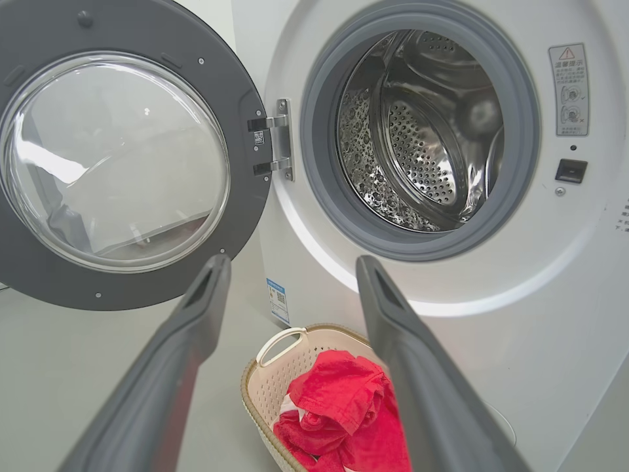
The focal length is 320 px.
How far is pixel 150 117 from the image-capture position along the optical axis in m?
0.396

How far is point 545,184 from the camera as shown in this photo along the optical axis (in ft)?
1.134

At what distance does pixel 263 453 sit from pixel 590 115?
24.06 inches

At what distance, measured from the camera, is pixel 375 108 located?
805 millimetres

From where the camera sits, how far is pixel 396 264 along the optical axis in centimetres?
48.8

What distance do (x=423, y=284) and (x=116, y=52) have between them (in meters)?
0.507

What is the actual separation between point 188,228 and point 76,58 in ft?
0.791

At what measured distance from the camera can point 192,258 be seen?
0.493 metres

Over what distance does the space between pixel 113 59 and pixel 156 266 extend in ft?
0.887

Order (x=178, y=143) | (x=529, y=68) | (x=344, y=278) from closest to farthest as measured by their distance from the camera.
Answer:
1. (x=529, y=68)
2. (x=178, y=143)
3. (x=344, y=278)

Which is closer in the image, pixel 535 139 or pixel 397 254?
pixel 535 139

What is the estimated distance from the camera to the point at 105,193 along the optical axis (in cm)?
38.8

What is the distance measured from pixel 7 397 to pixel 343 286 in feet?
2.465

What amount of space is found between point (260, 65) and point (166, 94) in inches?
6.97

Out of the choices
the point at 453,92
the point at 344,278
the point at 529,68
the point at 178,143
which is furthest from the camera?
the point at 453,92

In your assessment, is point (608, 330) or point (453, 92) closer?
point (608, 330)

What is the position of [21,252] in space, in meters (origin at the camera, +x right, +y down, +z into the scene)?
(-0.370, 0.019, 0.364)

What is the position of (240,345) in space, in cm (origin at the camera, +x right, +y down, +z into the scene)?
(-17.9, 26.6, 74.7)

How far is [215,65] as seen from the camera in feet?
1.489

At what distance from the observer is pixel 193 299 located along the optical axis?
0.089m

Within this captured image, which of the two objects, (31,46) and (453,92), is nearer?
(31,46)

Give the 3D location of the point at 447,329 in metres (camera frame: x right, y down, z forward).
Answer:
(0.180, 0.128, 0.449)

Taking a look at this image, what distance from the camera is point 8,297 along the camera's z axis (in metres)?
0.929
